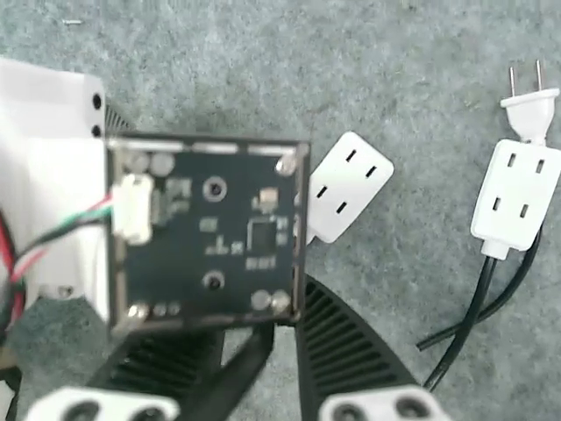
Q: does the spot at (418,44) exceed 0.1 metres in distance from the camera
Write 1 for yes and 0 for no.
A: 1
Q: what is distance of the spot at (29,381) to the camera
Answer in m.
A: 0.211
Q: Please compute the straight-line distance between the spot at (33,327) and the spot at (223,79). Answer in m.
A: 0.166
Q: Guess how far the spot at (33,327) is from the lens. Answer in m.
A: 0.210
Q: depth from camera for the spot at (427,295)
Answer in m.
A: 0.217
